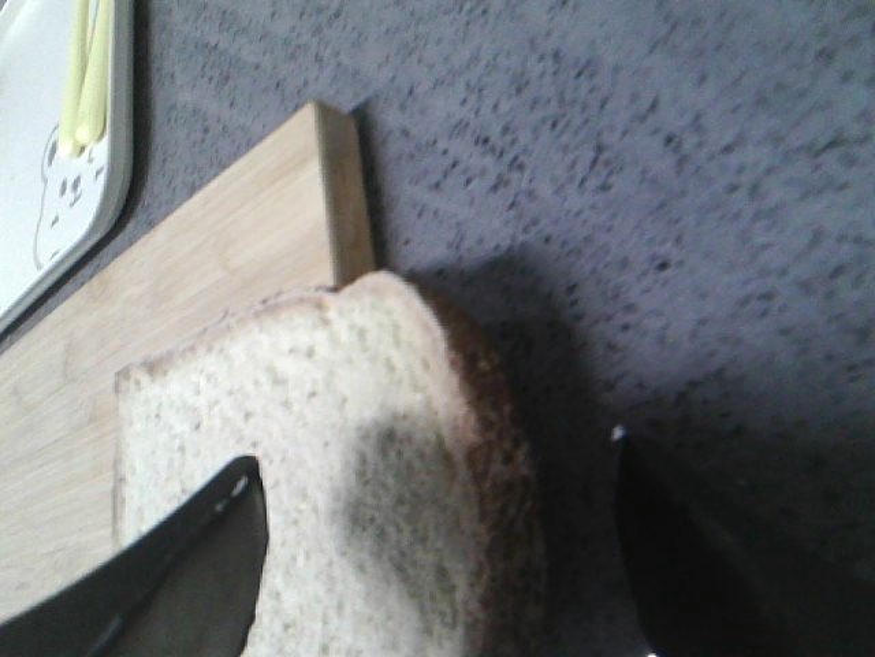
Prompt: Relative to the gripper, how far over to the left or right is the bread? I need it in mm.
Response: 17 millimeters to the left, more or less.

Prompt: Where's the wooden cutting board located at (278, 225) relative to you, gripper frame, all three ways? I need it in mm.
Response: Should be 49 millimeters to the left, 25 millimeters up and 96 millimeters forward.

Prompt: Homework: in the wrist camera image, how far above or below the gripper axis is the bread? I need it in mm.
Response: Jog 7 millimeters up.

Prompt: if the hand moves 10 millimeters straight ahead, does it still fall short of the bread
Reply YES or NO.
Response: YES.

